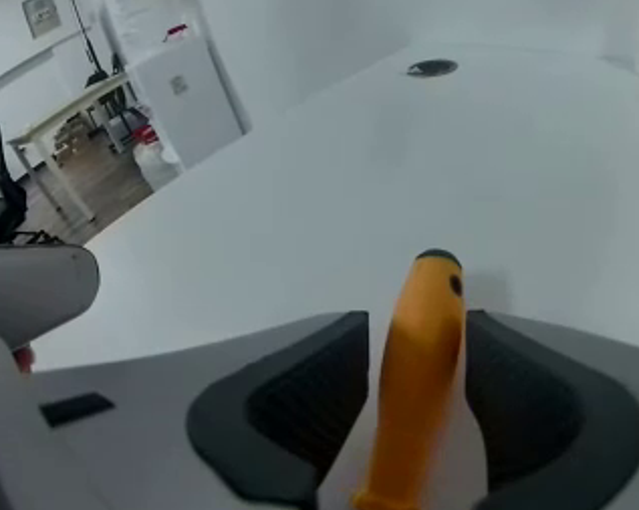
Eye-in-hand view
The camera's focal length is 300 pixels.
How far does the surface at (442, 47) lie from the point of view of this shot (centimeters)?
Answer:
35.4 cm
whats closer to the camera the surface at (194, 206) or the surface at (446, 162)
Answer:
the surface at (446, 162)
From where this photo was taken, how far away is the surface at (502, 29) (centimeters)?
Answer:
28.2 cm
How far away from the viewer does the surface at (313, 117) sit (centimeters)?
Answer:
31.1 cm
